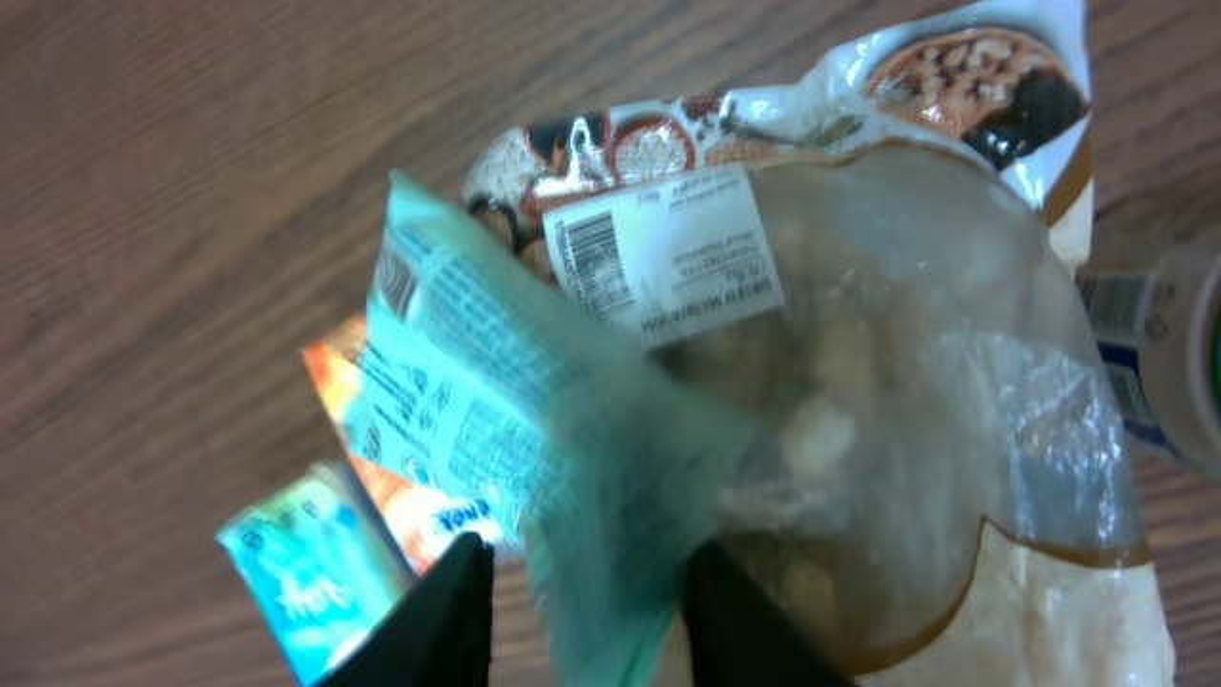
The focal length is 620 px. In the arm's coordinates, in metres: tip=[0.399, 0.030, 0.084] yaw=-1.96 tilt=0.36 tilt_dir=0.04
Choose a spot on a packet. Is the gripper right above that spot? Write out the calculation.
Packet: at (319, 565)
Going straight down, the gripper lands at: (655, 426)
Error right in the image ≈ -0.096 m
Error up in the image ≈ -0.040 m
Image right, in the arm's axes = (cos(yaw), sin(yaw)) = (cos(-1.96), sin(-1.96)) = (-0.379, -0.925)
Image up, in the arm's axes = (-sin(yaw), cos(yaw)) = (0.925, -0.379)
Move = error right × image right + error up × image up = -0.096 × (-0.379, -0.925) + (-0.040) × (0.925, -0.379) = (-0.001, 0.104) m
Target = tip + move = (0.399, 0.030) + (-0.001, 0.104) = (0.398, 0.134) m
Length of the move = √((-0.001)² + 0.104²) = 0.104 m
Lined up (within 0.02 m)? 0.104 ≥ 0.02, so no
